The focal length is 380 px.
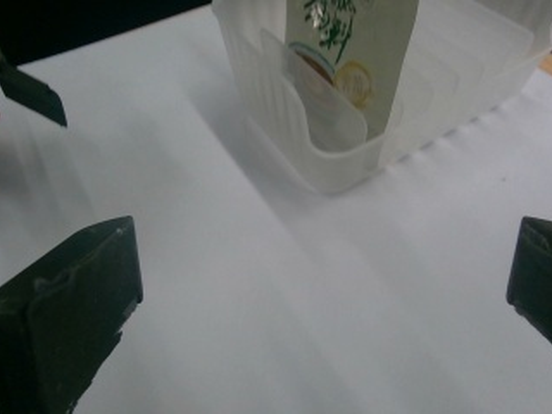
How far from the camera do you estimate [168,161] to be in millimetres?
296

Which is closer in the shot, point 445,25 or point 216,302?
point 216,302

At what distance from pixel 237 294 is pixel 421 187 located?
5.87 inches

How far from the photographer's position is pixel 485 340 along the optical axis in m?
0.205

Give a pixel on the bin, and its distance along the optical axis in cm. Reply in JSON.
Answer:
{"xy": [444, 95], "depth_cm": 24.2}

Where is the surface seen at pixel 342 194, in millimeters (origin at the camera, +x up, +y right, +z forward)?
(9, 48, 267)

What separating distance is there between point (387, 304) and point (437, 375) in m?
0.045

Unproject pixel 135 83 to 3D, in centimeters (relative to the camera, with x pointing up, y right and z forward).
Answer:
(11.6, -13.2, 35.7)

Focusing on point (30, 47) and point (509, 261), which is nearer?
point (509, 261)

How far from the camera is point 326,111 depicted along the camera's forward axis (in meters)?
0.256

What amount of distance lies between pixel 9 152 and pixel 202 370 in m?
0.247

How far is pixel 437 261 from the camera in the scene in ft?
0.765

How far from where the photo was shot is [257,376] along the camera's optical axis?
0.204m

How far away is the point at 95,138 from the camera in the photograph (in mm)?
317

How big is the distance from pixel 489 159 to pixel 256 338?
213 mm

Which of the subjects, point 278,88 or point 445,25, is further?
point 445,25

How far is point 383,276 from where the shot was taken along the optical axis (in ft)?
0.755

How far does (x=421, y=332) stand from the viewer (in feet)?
0.689
